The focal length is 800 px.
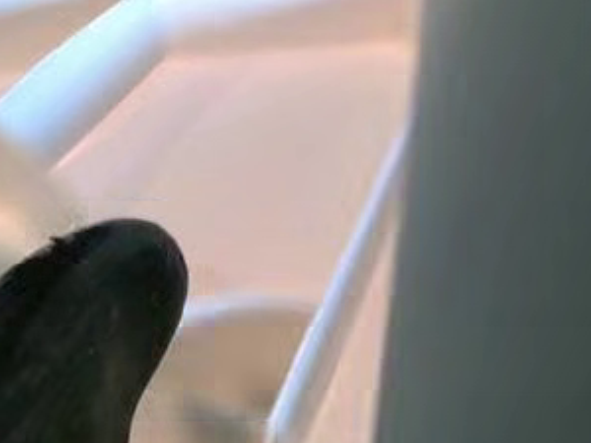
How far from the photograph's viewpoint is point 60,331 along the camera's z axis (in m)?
0.075

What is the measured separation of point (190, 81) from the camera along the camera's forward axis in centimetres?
27.0

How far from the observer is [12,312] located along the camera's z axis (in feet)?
0.247

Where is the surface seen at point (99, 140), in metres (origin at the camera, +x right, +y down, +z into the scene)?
(-0.058, -0.025, 0.240)

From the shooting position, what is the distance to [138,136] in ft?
0.797

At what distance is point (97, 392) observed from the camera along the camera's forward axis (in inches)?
3.03

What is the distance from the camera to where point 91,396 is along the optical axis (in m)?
0.076

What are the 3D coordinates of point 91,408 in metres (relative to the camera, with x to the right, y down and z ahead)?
(-0.019, 0.017, 0.076)

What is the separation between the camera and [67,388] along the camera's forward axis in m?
0.072

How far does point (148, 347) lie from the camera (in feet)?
0.292

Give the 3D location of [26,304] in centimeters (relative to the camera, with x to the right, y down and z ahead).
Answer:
(-2.5, 0.8, 7.6)

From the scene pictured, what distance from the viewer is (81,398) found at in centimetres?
7.4
